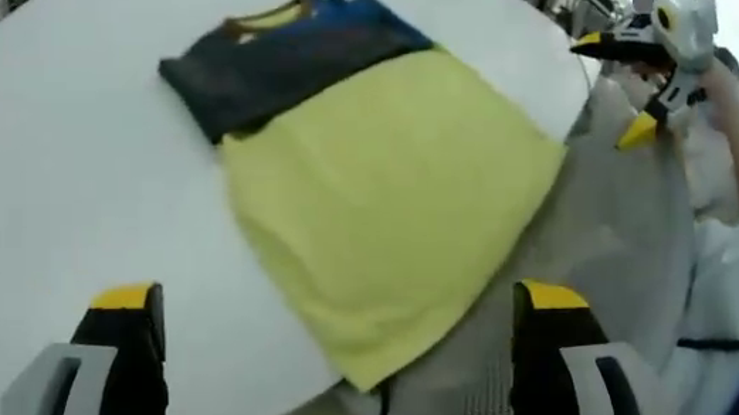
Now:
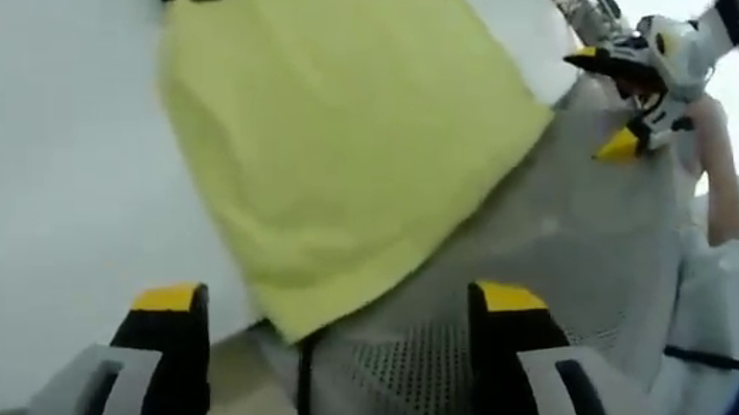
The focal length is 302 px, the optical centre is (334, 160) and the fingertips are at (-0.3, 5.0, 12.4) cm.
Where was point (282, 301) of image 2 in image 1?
[355, 362]
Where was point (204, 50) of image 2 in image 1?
[260, 184]
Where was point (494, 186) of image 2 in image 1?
[520, 233]
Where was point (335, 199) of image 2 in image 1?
[386, 279]
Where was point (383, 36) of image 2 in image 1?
[401, 132]
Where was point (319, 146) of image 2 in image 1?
[367, 243]
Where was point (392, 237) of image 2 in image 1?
[438, 297]
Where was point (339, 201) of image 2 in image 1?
[391, 279]
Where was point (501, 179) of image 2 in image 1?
[528, 222]
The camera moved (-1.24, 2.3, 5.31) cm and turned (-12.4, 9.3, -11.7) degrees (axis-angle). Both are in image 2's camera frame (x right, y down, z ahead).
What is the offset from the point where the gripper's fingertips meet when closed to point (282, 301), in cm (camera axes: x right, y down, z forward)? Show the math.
In image 1: (355, 362)
Lens distortion: too large to triangulate
Depth by eye: about 14.4 cm
Right of the camera: about -2.7 cm
Down from the camera: about 7.4 cm
From the fingertips = (right, down, depth) - fingertips = (-2.7, 7.4, 14.4) - (-0.3, 5.0, 12.4) = (-2.4, 2.4, 2.0) cm
Between the fingers? no
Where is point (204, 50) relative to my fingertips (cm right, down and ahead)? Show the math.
In image 1: (260, 184)
Lens distortion: too large to triangulate
Depth by eye: about 17.4 cm
Right of the camera: about -8.4 cm
Down from the camera: about -7.1 cm
From the fingertips = (right, down, depth) - fingertips = (-8.4, -7.1, 17.4) - (-0.3, 5.0, 12.4) = (-8.1, -12.1, 5.0) cm
Between the fingers? no
